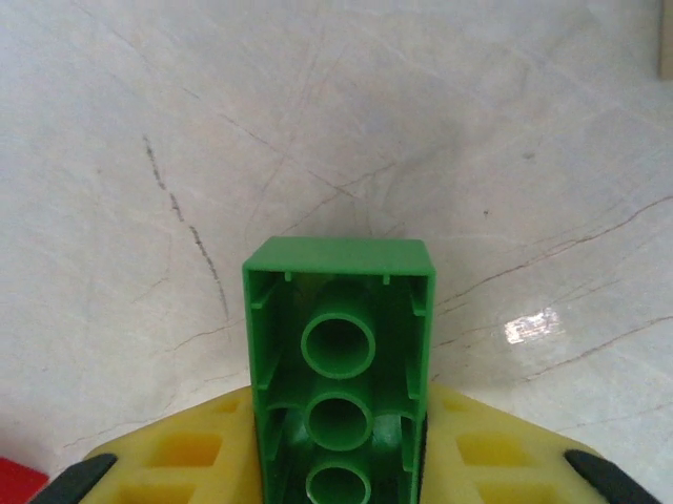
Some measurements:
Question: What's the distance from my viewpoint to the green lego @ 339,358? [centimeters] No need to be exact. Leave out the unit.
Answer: 8

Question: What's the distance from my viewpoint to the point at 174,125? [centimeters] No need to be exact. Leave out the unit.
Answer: 9

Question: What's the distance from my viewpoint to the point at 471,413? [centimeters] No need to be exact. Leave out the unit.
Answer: 8

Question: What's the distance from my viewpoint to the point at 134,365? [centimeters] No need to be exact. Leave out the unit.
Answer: 11

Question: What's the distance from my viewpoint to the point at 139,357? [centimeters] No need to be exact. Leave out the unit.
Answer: 11

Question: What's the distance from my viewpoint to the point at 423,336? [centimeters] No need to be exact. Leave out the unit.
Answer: 7

